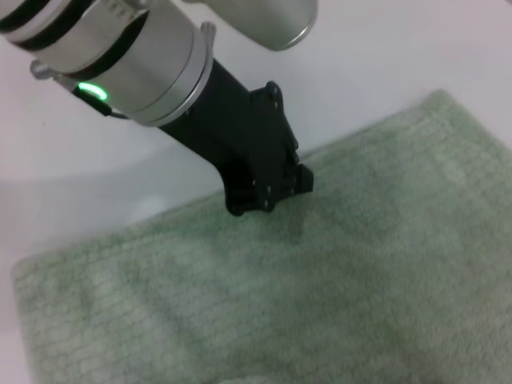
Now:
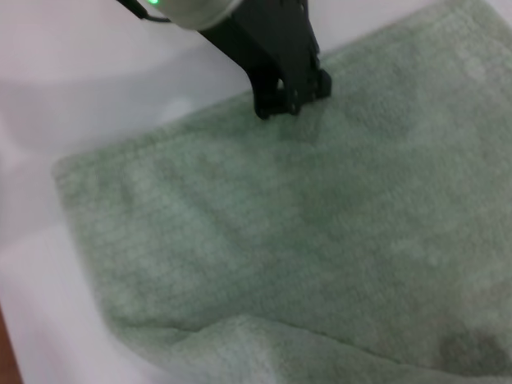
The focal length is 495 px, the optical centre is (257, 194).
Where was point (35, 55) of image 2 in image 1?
[11, 153]
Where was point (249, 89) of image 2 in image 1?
[222, 185]
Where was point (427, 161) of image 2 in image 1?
[407, 267]
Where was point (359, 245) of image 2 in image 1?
[335, 361]
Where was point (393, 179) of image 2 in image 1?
[371, 286]
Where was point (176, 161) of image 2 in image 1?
[141, 262]
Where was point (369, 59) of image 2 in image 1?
[346, 161]
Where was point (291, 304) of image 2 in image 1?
out of view
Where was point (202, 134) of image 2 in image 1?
[171, 235]
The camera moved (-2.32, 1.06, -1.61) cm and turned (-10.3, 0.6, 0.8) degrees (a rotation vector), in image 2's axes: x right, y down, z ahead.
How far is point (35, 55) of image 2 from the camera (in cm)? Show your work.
Match in image 1: (11, 153)
Lens distortion: small
With the camera's turn undone = (11, 153) rotated by (10.3, -0.6, -0.8) degrees = (-5, 64)
Shift in x = -5 - 35 = -40 px
Pixels from centre = -5 - 257 = -262 px
Depth = (focal length · move right - pixels from centre · move ahead) / shift = (495 · (-2.32) - (-262) · (-1.61)) / (-40) = (-1148.4 - 421.82) / (-40) = -1570.22 / (-40) = 39.3 cm
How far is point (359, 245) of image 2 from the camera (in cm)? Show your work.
Match in image 1: (335, 361)
Lens distortion: small
With the camera's turn undone = (335, 361) rotated by (10.3, -0.6, -0.8) degrees = (328, 265)
Shift in x = 328 - 359 = -31 px
Pixels from centre = 328 - 257 = 71 px
Depth = (focal length · move right - pixels from centre · move ahead) / shift = (495 · (-2.32) - 71 · (-1.61)) / (-31) = (-1148.4 - (-114.31)) / (-31) = -1034.09 / (-31) = 33.4 cm
